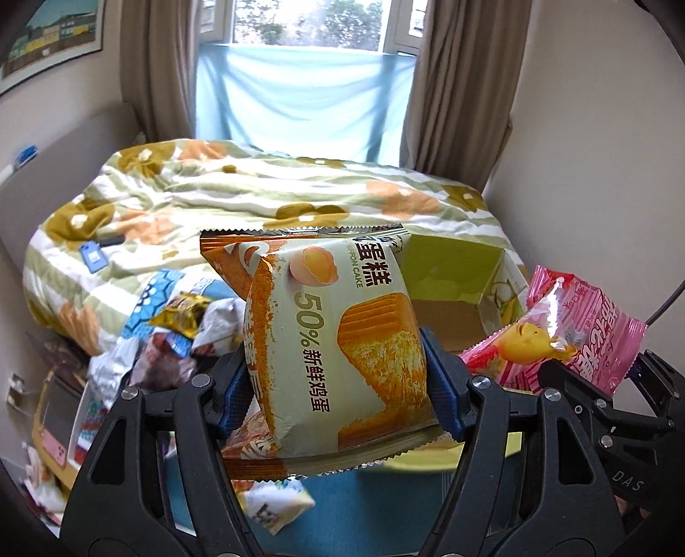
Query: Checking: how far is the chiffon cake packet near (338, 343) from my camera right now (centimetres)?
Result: 8.6 centimetres
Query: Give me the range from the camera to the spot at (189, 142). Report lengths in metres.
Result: 1.028 metres
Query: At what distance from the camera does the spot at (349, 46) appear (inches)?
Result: 40.3 inches
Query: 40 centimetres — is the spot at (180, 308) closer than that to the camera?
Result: yes
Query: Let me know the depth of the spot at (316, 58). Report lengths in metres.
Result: 1.040 metres
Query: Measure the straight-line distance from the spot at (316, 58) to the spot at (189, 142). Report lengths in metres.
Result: 0.759 metres
